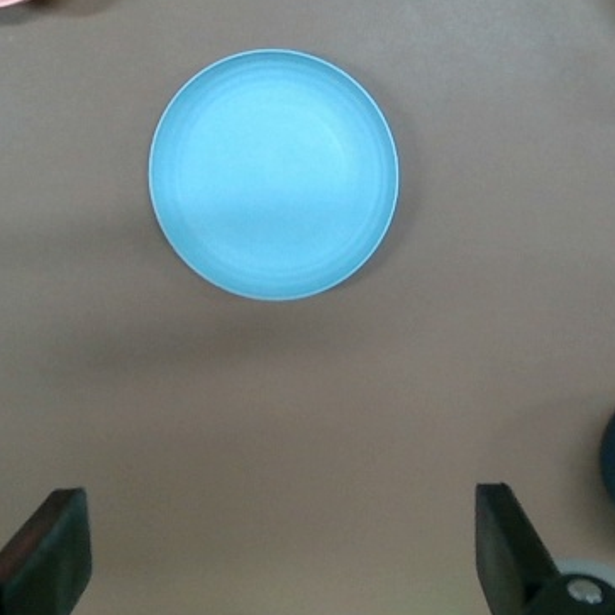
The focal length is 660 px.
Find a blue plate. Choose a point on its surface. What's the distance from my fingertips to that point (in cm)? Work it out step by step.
Where the fingertips would meet: at (284, 493), depth ~ 16.4 cm
Blue plate: at (273, 151), depth ~ 53.4 cm
Forward = object depth - fingertip depth = 53.4 - 16.4 = 37.0 cm
Right of the fingertips ~ -3.3 cm
Down from the fingertips ~ -14.4 cm
Total distance = sqrt(forward**2 + right**2 + down**2) = sqrt(37.0**2 + (-3.3)**2 + (-14.4)**2) = 39.8 cm
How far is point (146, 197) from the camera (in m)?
0.55
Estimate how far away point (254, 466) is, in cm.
58.9
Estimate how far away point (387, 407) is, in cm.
57.5
